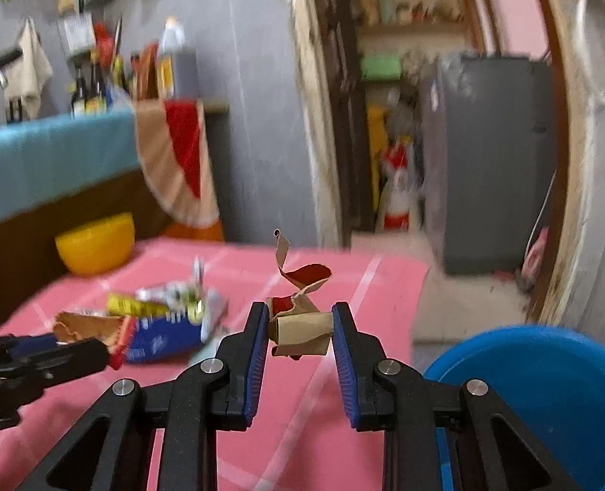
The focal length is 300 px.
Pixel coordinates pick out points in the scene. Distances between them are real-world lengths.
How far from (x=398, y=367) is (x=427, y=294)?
3.541ft

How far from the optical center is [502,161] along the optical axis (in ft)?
2.780

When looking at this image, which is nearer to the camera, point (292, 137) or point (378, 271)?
point (378, 271)

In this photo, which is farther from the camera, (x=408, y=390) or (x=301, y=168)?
(x=301, y=168)

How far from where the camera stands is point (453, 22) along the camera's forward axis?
128.1 centimetres

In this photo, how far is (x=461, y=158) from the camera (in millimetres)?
893

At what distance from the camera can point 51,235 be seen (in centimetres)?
33.6

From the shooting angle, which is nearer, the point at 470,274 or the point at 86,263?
the point at 86,263

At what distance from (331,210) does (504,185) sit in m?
0.687

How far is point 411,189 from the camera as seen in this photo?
1512 mm

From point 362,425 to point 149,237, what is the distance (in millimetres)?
576

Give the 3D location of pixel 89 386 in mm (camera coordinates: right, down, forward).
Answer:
(-175, 120, 176)

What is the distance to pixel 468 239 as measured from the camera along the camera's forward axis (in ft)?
3.315

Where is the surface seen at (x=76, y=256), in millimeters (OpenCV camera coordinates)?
(-314, 20, 323)

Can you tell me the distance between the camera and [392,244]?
1465 mm

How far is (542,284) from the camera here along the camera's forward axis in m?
0.704

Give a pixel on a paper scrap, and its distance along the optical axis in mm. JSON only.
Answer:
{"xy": [299, 331], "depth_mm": 118}

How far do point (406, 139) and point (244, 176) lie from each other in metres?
1.109
